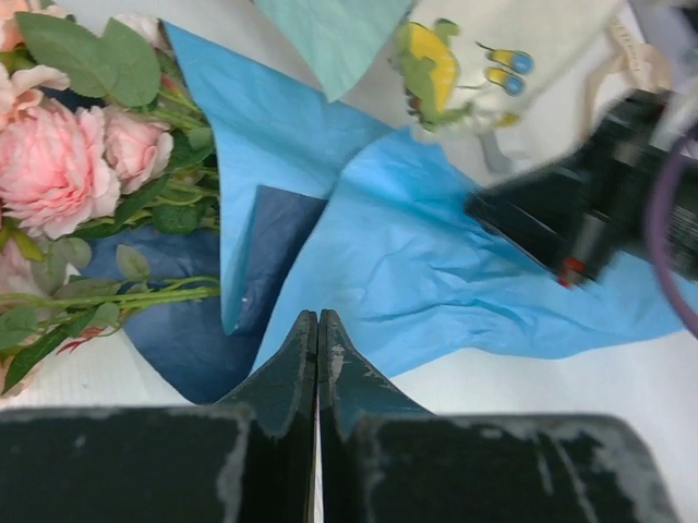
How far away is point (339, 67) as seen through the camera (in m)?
0.315

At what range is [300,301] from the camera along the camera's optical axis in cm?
31.5

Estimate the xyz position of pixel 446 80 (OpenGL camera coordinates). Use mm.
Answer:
(50, 95, -248)

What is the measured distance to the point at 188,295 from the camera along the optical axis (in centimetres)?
31.4

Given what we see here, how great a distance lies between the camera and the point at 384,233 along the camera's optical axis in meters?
0.349

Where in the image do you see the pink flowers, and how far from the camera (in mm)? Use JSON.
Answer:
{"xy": [51, 163], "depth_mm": 228}

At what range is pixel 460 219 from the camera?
37.1cm

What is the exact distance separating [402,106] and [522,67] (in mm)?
216

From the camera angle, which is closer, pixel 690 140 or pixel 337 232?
pixel 690 140

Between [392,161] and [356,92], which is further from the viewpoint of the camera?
[356,92]

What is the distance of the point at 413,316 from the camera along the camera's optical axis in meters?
0.365

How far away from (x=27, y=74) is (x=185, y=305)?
0.553 ft

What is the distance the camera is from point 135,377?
1.008 ft

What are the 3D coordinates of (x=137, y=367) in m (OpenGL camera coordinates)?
(-0.142, -0.072, -0.310)

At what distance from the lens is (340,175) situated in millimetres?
338

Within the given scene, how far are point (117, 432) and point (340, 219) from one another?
298 mm

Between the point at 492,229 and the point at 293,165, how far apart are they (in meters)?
0.141

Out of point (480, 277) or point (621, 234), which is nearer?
point (621, 234)
